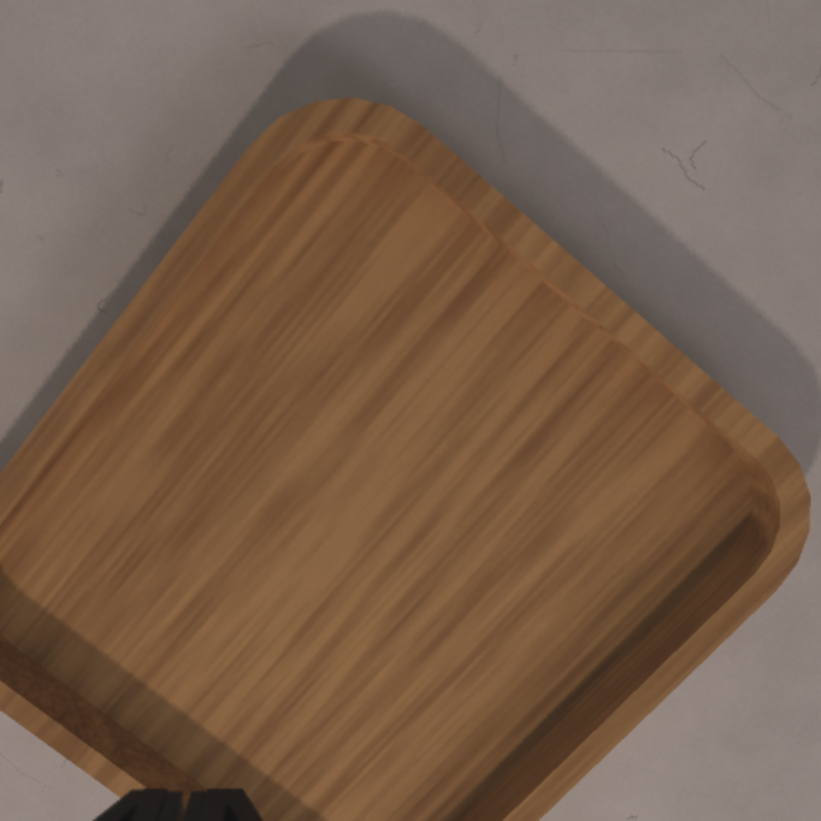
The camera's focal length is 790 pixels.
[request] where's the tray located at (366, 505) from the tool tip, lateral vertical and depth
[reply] 0.026 meters to the right, 0.006 meters up, 0.108 meters forward.
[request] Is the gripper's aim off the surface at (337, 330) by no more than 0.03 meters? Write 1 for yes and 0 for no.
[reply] 0
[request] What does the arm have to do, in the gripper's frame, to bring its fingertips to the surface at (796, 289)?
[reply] 0.134 meters to the right, 0.063 meters up, 0.107 meters forward.
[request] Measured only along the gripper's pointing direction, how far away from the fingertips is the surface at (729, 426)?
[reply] About 0.091 meters.
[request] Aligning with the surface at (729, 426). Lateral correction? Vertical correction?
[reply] 0.112 meters to the right, 0.032 meters up.
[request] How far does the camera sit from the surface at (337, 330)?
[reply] About 0.202 meters.
